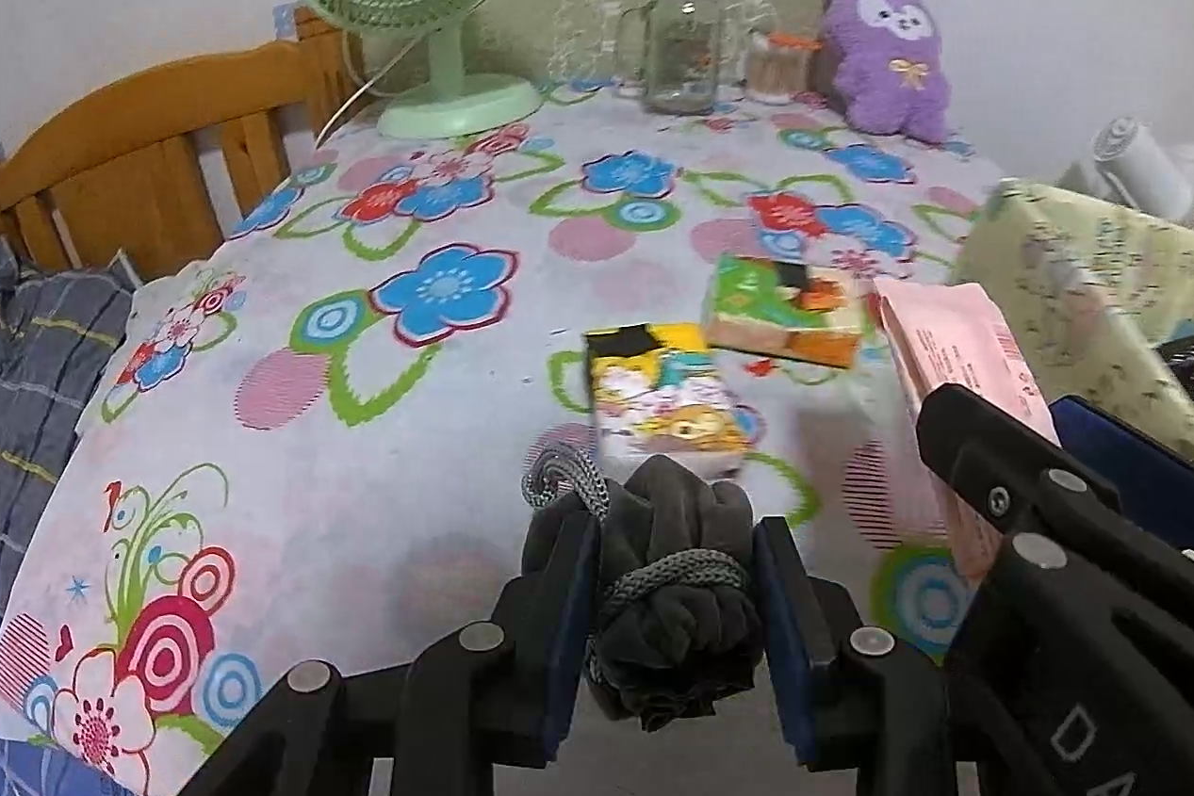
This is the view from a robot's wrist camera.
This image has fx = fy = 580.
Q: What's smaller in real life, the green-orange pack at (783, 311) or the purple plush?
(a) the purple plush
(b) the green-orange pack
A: (b)
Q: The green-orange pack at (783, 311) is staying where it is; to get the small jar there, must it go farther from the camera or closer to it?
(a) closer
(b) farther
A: (a)
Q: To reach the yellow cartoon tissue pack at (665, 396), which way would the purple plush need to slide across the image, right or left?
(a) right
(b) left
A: (b)
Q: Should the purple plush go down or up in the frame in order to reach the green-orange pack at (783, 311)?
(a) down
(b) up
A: (a)
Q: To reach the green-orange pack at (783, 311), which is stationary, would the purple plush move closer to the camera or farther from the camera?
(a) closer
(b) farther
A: (a)
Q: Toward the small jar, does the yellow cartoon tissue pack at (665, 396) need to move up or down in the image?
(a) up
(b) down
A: (a)
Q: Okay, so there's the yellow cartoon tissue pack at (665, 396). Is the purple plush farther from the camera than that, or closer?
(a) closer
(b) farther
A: (b)
